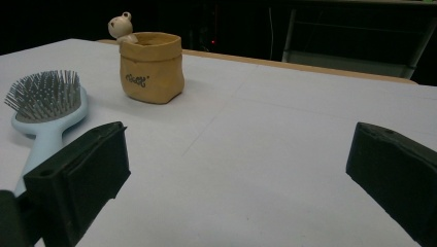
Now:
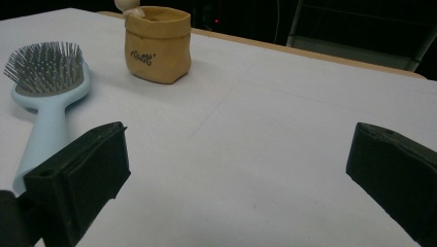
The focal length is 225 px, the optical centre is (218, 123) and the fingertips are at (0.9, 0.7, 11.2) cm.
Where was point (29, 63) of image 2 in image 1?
[28, 91]
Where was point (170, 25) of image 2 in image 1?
[161, 48]
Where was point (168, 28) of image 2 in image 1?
[160, 51]
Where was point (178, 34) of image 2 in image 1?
[170, 56]
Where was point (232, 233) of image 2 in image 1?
[225, 246]
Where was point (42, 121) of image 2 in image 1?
[39, 146]
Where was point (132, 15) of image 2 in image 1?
[125, 42]
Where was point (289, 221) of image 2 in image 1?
[283, 232]
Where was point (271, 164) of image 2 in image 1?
[265, 175]
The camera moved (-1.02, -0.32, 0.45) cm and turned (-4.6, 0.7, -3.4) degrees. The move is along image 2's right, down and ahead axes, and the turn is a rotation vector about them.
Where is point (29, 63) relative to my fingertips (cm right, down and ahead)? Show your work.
Match in image 1: (28, 91)
Lens distortion: small
With the camera's turn undone = (28, 91) rotated by (4.6, -0.7, 3.4) degrees = (23, 60)
Parallax in x = 23 - 29 = -6 px, too small to triangulate
Depth ≈ 22.8 cm
Right of the camera ≈ -19.4 cm
Down from the camera ≈ -6.2 cm
From the fingertips = (right, down, depth) - fingertips = (-19.4, -6.2, 22.8) - (0.9, 0.7, 11.2) = (-20.3, -6.9, 11.6) cm
Would the fingertips close on that exact spot? no
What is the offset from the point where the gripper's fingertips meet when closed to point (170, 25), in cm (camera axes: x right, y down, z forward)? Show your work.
Match in image 1: (161, 48)
Lens distortion: small
With the camera's turn undone = (161, 48) rotated by (4.6, -0.7, 3.4) degrees = (161, 24)
Parallax in x = 161 - 170 = -9 px, too small to triangulate
Depth ≈ 24.7 cm
Right of the camera = (x - centre x) × depth / focal length = (170 - 218) × 24.7 / 225 = -5.3 cm
Down from the camera = (y - centre y) × depth / focal length = (25 - 123) × 24.7 / 225 = -10.8 cm
From the fingertips = (right, down, depth) - fingertips = (-5.3, -10.8, 24.7) - (0.9, 0.7, 11.2) = (-6.2, -11.5, 13.5) cm
Would the fingertips close on that exact spot? no
